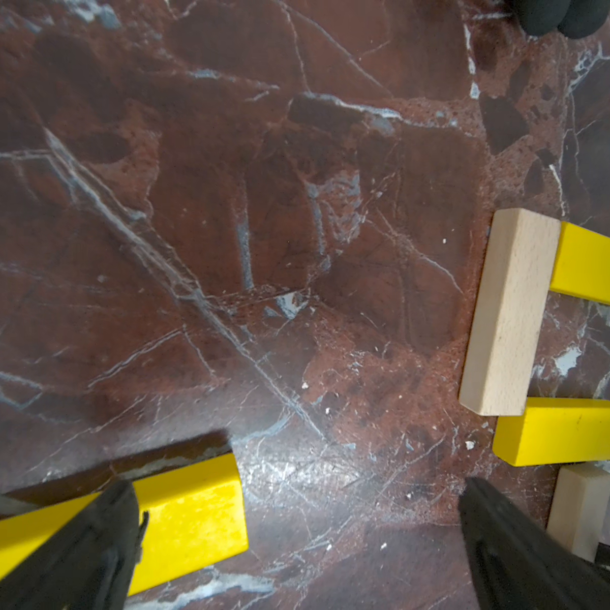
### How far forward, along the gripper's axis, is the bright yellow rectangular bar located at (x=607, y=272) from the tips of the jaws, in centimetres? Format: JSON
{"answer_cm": 10.1}

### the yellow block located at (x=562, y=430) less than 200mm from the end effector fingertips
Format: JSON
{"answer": true}

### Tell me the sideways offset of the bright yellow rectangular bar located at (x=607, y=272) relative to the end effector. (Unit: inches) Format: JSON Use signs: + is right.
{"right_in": 6.2}

